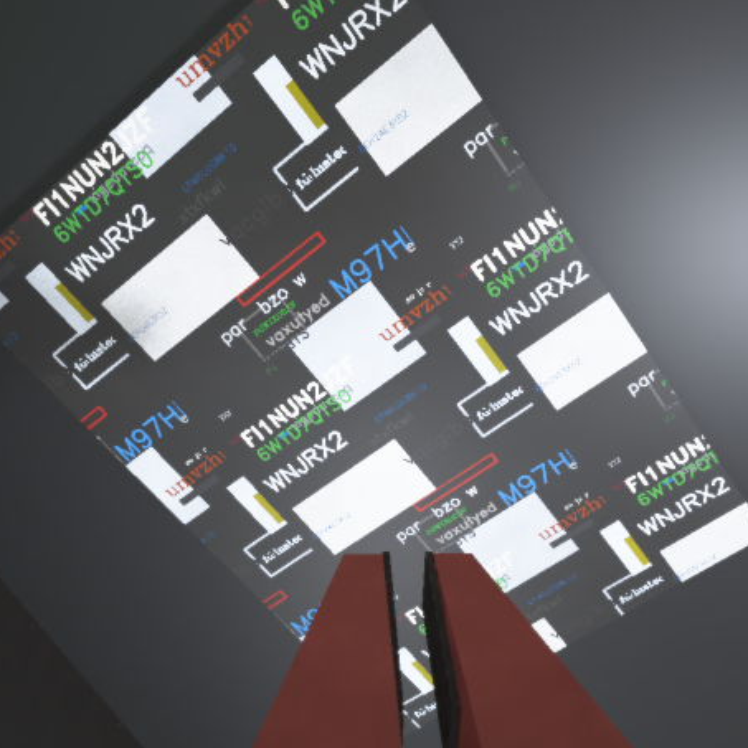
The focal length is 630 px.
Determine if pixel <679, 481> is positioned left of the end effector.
Nope.
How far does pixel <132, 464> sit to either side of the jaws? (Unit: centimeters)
8.7 cm to the left.
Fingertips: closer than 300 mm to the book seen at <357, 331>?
Yep.
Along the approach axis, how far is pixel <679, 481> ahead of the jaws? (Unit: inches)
3.9 in.
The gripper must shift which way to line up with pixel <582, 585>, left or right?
Right.
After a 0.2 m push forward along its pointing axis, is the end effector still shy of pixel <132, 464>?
Nope.
